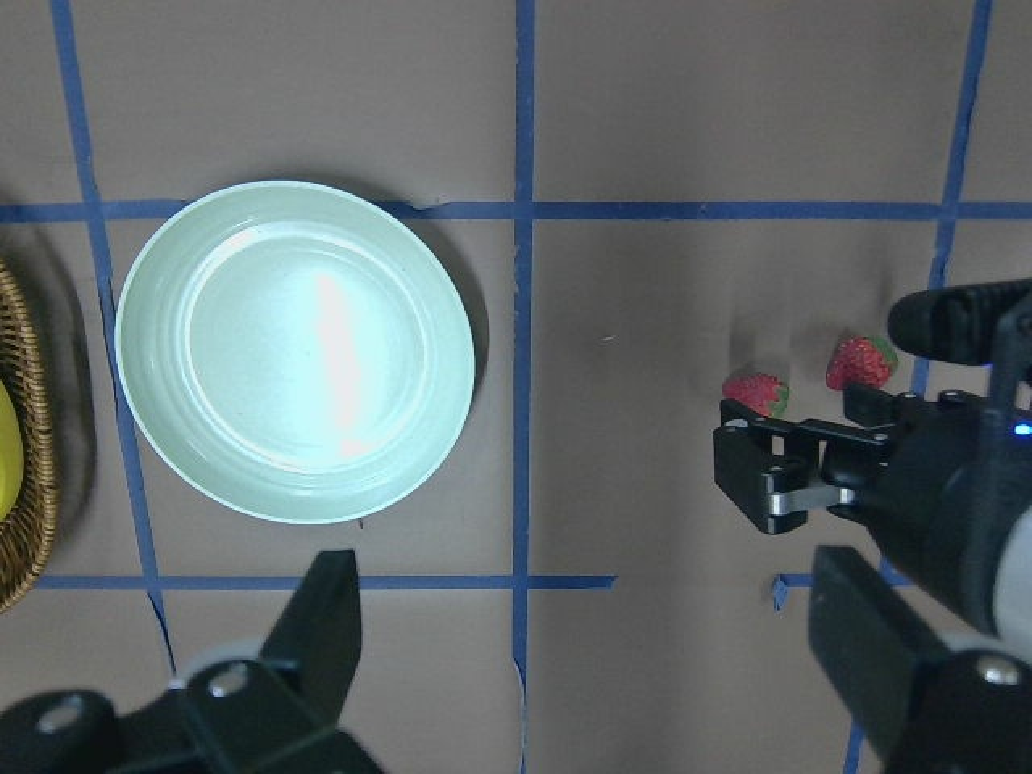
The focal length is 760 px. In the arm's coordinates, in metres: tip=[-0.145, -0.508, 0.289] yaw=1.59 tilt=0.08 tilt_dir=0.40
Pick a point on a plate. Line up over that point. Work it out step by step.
Plate: pixel (295, 342)
Going straight down, the gripper lands at: (544, 313)
Offset right in the image ≈ -0.144 m
Offset up in the image ≈ -0.013 m
Image right, in the arm's axes = (cos(yaw), sin(yaw)) = (cos(1.59), sin(1.59)) = (-0.019, 1.000)
Image up, in the arm's axes = (-sin(yaw), cos(yaw)) = (-1.000, -0.019)
Move = offset right × image right + offset up × image up = -0.144 × (-0.019, 1.000) + (-0.013) × (-1.000, -0.019) = (0.016, -0.144) m
Goal = tip + move = (-0.145, -0.508) + (0.016, -0.144) = (-0.129, -0.652) m
Distance to move = √(0.016² + (-0.144)²) = 0.145 m
Lined up before the move (within 0.02 m)? 0.145 ≥ 0.02, so no
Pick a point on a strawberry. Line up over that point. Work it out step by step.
Strawberry: pixel (865, 358)
Going straight down, the gripper lands at: (544, 313)
Offset right in the image ≈ 0.178 m
Offset up in the image ≈ -0.024 m
Image right, in the arm's axes = (cos(yaw), sin(yaw)) = (cos(1.59), sin(1.59)) = (-0.019, 1.000)
Image up, in the arm's axes = (-sin(yaw), cos(yaw)) = (-1.000, -0.019)
Move = offset right × image right + offset up × image up = 0.178 × (-0.019, 1.000) + (-0.024) × (-1.000, -0.019) = (0.021, 0.178) m
Goal = tip + move = (-0.145, -0.508) + (0.021, 0.178) = (-0.124, -0.330) m
Distance to move = √(0.021² + 0.178²) = 0.179 m
Lined up before the move (within 0.02 m)? 0.179 ≥ 0.02, so no
